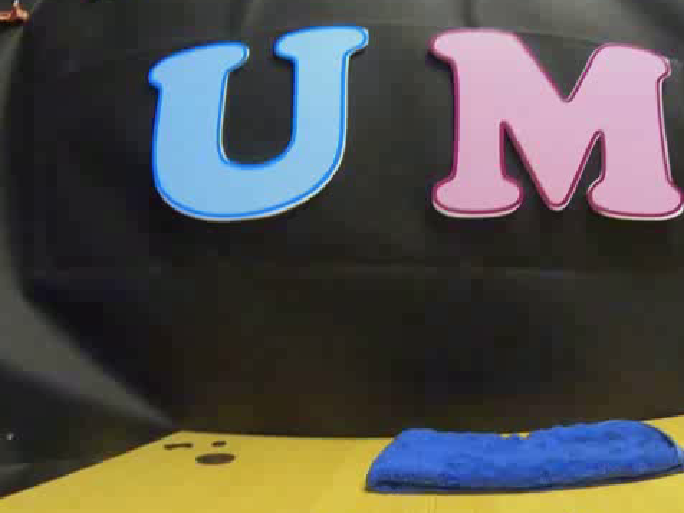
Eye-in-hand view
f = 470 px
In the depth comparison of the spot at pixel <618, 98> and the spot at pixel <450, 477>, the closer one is the spot at pixel <450, 477>.
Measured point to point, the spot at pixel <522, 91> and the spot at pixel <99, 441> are 0.871 m apart.
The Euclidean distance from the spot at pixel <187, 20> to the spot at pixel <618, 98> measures 0.667 m.
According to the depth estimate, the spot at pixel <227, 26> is 0.623 m from the camera.
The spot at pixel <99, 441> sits 0.631 m from the camera.
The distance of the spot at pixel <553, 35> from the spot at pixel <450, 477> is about 0.664 m.
